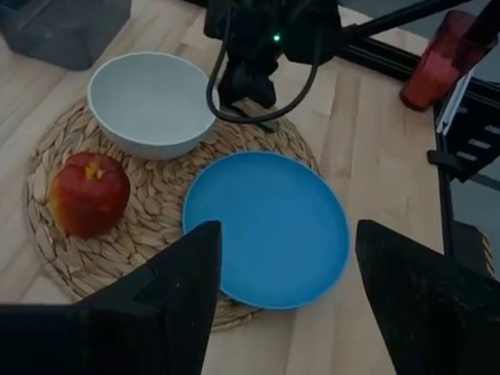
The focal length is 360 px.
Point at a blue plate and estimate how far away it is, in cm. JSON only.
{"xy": [256, 191], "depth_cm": 46.4}
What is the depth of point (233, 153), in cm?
46.0
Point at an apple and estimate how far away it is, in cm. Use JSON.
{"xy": [89, 195], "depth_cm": 33.5}
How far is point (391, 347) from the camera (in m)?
0.085
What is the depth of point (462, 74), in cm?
63.1
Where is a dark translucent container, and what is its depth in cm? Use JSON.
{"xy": [76, 27], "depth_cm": 47.4}
